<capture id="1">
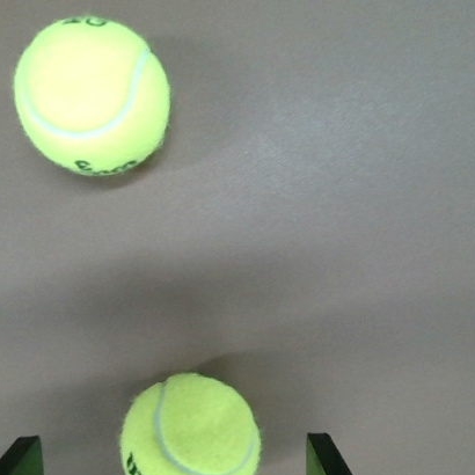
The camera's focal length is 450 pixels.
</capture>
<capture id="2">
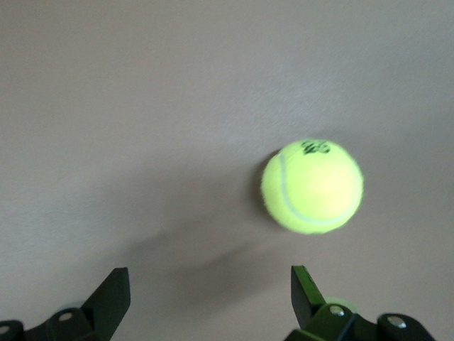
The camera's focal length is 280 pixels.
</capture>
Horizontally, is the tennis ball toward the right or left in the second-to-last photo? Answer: left
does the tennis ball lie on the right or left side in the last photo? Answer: right
